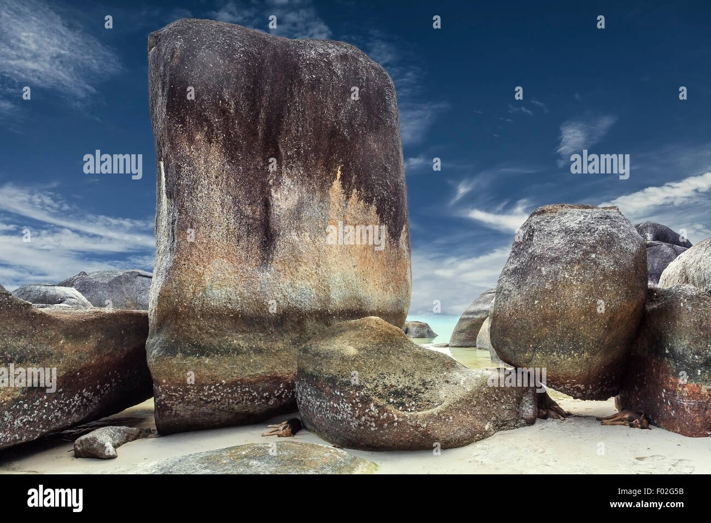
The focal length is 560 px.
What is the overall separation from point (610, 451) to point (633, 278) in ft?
4.25

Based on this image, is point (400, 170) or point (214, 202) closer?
point (214, 202)

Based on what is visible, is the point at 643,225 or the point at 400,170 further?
the point at 643,225

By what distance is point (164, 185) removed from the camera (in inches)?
216

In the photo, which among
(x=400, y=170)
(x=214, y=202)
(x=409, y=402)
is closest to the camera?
(x=409, y=402)

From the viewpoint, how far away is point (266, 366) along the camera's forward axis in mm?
5168

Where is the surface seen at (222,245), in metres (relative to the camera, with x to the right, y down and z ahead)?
(-1.24, -0.15, 5.25)

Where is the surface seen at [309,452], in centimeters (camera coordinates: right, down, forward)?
(-31, 128, 378)

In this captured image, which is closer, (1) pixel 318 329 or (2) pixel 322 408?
(2) pixel 322 408

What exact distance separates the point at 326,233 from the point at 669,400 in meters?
3.32

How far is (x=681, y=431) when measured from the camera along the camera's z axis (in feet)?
13.3

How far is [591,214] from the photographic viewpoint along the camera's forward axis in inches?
177

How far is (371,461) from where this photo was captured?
13.1ft

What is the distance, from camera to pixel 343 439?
4383 millimetres

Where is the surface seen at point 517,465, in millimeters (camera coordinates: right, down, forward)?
(1077, 1353, 3736)

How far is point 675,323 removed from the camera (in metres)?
4.20

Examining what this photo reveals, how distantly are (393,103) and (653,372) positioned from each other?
3.84m

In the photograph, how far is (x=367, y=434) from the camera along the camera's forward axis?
167 inches

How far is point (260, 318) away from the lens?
525cm

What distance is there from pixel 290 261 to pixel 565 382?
2.68 meters

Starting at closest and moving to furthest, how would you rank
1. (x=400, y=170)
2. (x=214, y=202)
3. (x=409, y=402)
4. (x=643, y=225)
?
(x=409, y=402) → (x=214, y=202) → (x=400, y=170) → (x=643, y=225)

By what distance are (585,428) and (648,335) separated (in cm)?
88
